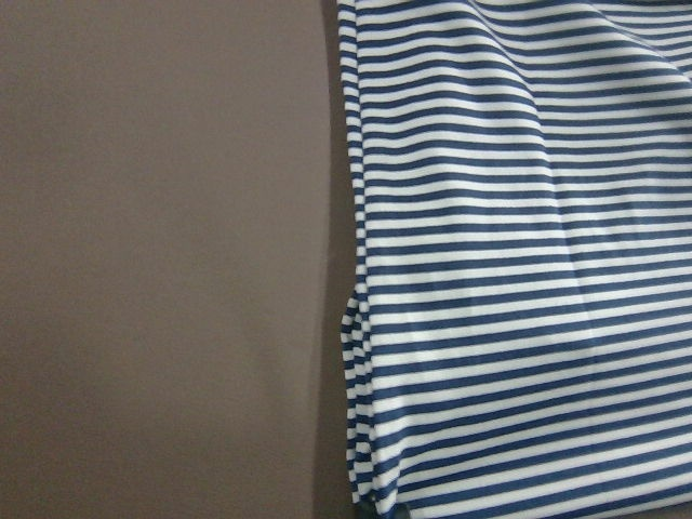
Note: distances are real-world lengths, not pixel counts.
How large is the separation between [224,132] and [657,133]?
207 millimetres

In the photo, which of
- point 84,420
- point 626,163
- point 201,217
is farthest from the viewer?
point 626,163

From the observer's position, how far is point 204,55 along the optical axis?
0.677 ft

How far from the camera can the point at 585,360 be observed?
20.4 centimetres

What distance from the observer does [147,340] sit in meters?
0.18

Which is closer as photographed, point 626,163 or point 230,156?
point 230,156

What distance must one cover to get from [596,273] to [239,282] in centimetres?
15.2

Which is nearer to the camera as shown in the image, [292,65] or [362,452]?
[362,452]

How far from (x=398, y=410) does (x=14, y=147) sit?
0.17 m

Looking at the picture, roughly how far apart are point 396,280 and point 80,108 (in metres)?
0.14

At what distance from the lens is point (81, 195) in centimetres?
18.6

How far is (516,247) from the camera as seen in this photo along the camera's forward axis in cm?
21.2

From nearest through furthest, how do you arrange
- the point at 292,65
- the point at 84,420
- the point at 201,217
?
1. the point at 84,420
2. the point at 201,217
3. the point at 292,65

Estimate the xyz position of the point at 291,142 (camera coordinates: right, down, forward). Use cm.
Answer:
(-2.2, -4.9, 20.3)

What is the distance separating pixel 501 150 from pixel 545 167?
2.3 centimetres

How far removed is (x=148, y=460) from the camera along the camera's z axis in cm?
16.9

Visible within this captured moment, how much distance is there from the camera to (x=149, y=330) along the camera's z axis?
179mm

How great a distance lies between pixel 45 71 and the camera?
7.68 inches

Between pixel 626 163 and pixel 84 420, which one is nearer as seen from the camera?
pixel 84 420

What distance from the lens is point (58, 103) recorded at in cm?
19.3

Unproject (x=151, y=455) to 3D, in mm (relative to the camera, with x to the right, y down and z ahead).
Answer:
(-66, 65, 169)

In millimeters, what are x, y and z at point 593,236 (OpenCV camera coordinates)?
(109, -12, 223)

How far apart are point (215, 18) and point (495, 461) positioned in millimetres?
211
